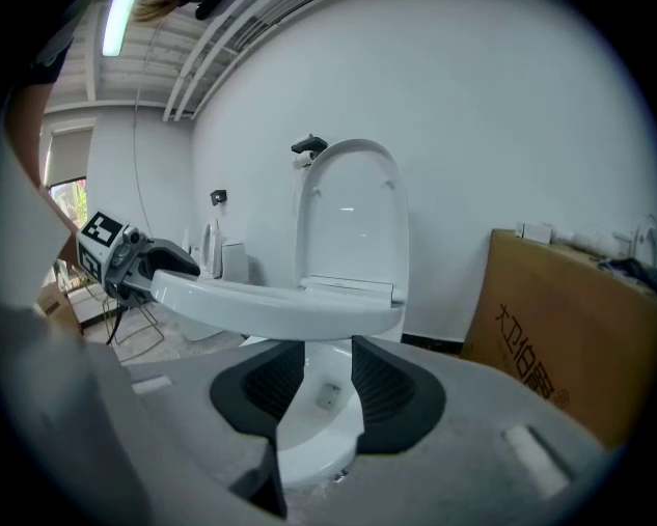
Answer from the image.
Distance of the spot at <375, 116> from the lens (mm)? 539 millimeters or so.
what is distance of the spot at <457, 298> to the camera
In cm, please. Estimated at 59.1 centimeters.
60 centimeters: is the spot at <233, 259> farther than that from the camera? Yes
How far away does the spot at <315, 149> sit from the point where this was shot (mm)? 676 millimeters.
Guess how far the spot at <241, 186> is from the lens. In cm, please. Maybe 111.3 centimeters.
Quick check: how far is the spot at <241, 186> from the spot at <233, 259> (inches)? Around 24.4 inches, point to point.
